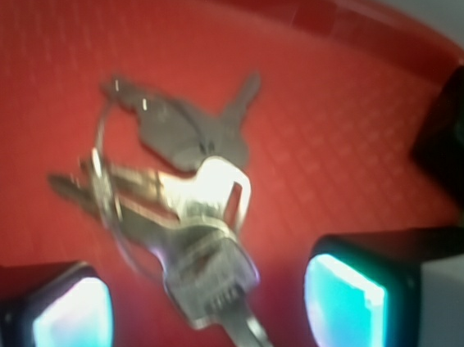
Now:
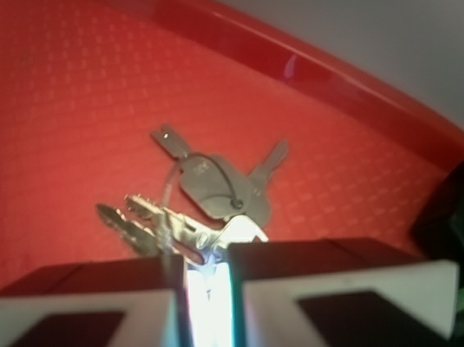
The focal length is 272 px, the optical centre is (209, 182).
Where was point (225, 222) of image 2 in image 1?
[195, 169]
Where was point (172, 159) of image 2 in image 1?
[128, 112]
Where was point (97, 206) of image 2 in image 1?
[48, 178]
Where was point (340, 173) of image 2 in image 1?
[324, 100]
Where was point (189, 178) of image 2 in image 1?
[149, 129]
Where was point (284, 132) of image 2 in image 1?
[254, 64]
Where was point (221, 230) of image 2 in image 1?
[192, 179]
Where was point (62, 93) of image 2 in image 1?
out of view
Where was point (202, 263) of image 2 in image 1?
[178, 222]
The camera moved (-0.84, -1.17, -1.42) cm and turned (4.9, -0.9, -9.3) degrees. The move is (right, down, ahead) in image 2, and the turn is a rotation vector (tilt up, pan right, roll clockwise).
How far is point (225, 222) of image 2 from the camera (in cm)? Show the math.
In image 1: (195, 169)
Lens distortion: small
Without the rotation = (195, 169) rotated by (-4.9, 0.9, 9.3) degrees = (200, 190)
Parallax in y = 190 − 222 = -32 px
Pixels from centre = 190 − 182 = 8 px
Depth = (focal length × move down − pixels from centre × move ahead) ÷ parallax = (272 × (-1.17) − 8 × (-1.42)) ÷ (-32) = (-318.24 − (-11.36)) ÷ (-32) = -306.88 ÷ (-32) = 9.6 cm
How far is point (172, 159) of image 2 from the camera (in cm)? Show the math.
In image 1: (128, 112)
Lens distortion: small
Without the rotation = (128, 112) rotated by (-4.9, 0.9, 9.3) degrees = (144, 125)
Parallax in y = 125 − 159 = -34 px
Pixels from centre = 125 − 182 = -57 px
Depth = (focal length × move down − pixels from centre × move ahead) ÷ parallax = (272 × (-1.17) − (-57) × (-1.42)) ÷ (-34) = (-318.24 − 80.94) ÷ (-34) = -399.18 ÷ (-34) = 11.7 cm
